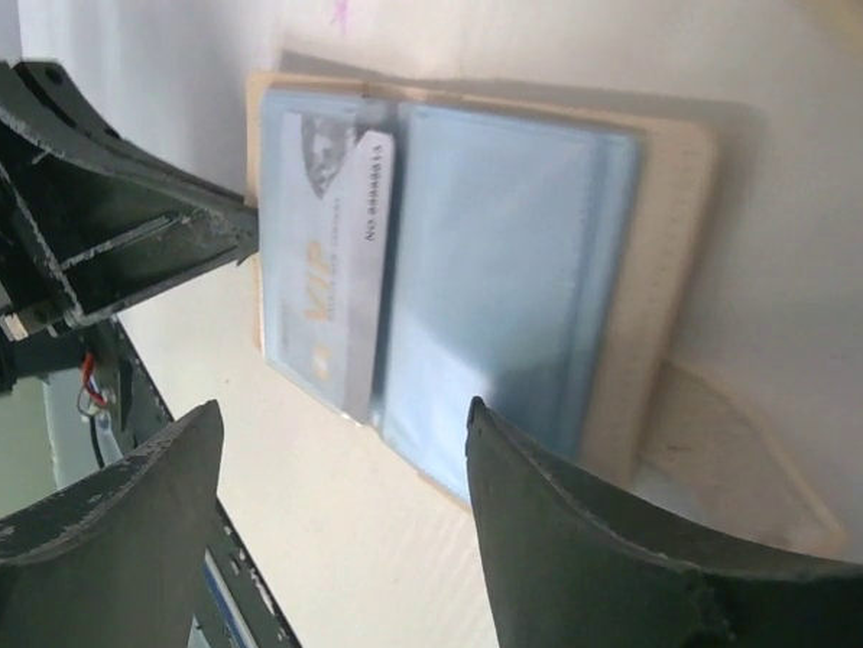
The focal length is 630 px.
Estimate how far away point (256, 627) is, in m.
0.335
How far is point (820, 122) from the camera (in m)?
0.090
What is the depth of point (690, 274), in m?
0.110
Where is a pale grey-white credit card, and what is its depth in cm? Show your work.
Position in the image: (324, 252)
Endpoints: (309, 389), (333, 119)
Apparent span = sqrt((333 - 309)^2 + (389 - 119)^2) = 271 px
Actual span ≈ 8.5 cm
Distance = focal length * actual span / apparent span = 630 * 8.5 / 271 = 19.8 cm
